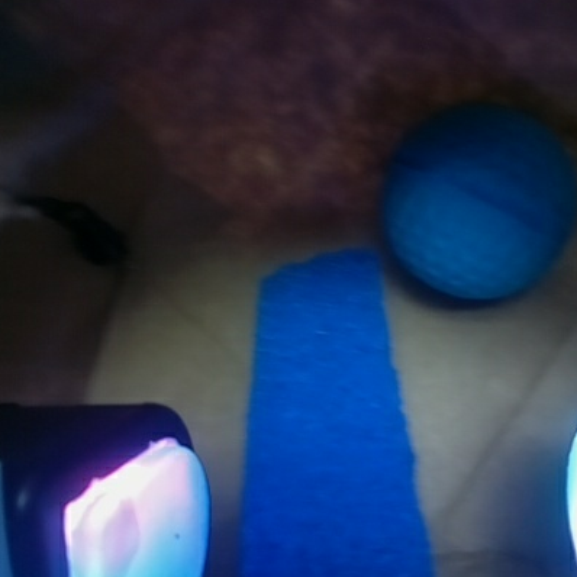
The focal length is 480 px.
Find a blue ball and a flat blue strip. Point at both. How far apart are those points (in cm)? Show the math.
Blue ball: at (480, 199), depth ≈ 8.8 cm
Flat blue strip: at (334, 431), depth ≈ 7.8 cm
Offset across the image ≈ 4.8 cm
Depth offset = 8.8 - 7.8 = 1.0 cm
Distance = sqrt(offset across the image^2 + depth offset^2) = sqrt(4.8^2 + 1.0^2) = 4.9 cm
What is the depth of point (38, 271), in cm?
10.0
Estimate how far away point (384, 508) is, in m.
0.072
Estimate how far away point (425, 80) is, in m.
0.104
